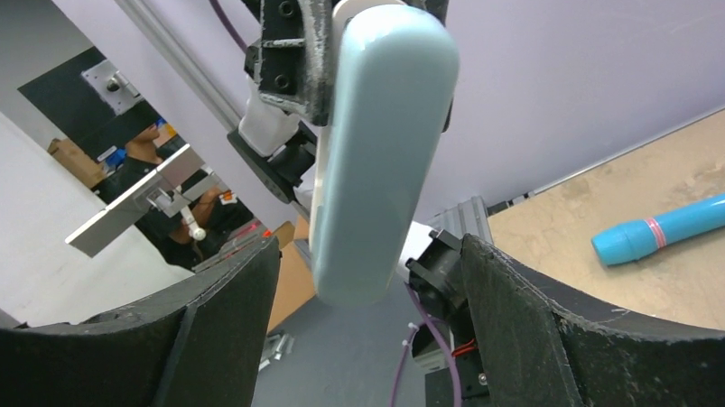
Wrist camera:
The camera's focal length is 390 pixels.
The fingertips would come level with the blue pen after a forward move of 18.7 cm.
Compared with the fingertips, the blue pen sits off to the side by 30.2 cm to the right.
